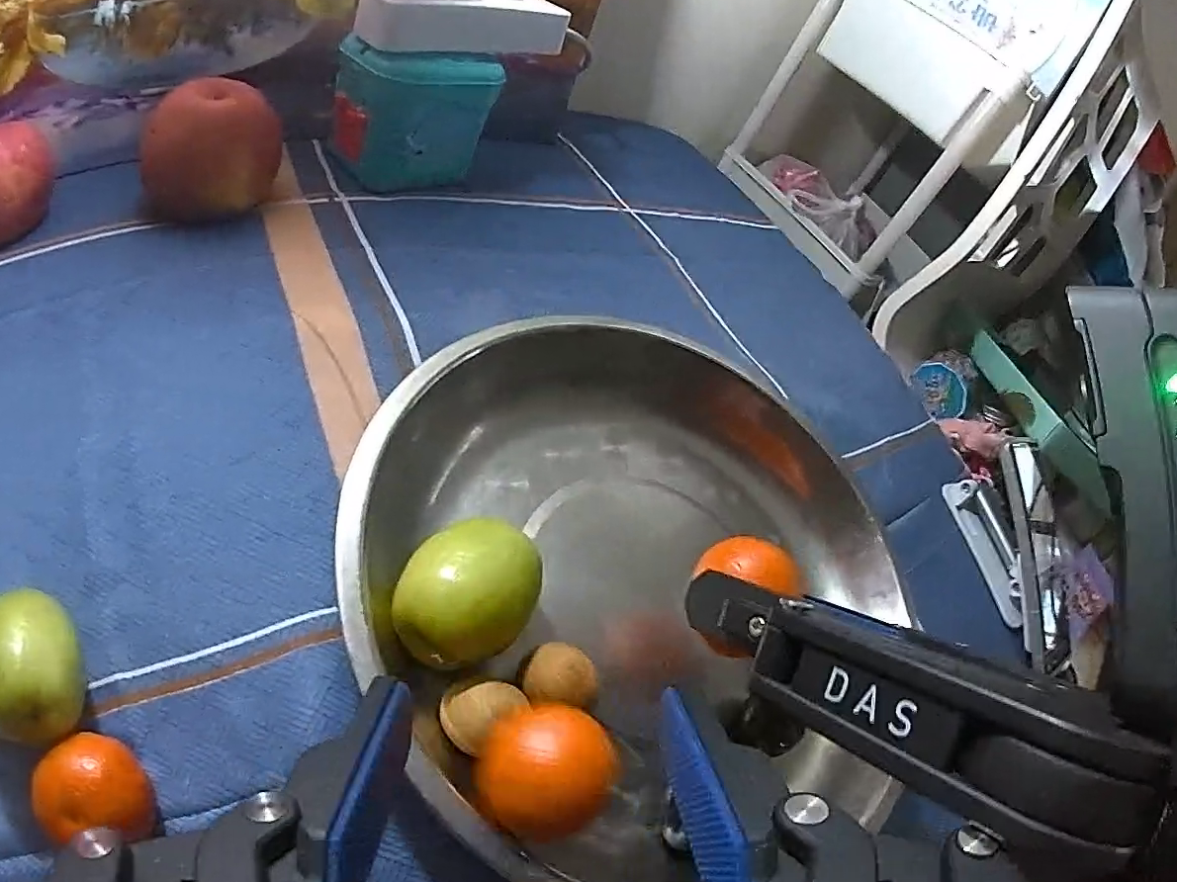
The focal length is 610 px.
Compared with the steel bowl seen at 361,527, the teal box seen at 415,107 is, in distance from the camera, farther.
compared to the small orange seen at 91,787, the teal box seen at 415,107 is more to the right in this shot.
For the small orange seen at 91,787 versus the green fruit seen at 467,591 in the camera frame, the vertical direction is down.
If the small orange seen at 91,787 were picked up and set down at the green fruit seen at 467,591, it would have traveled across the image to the right.
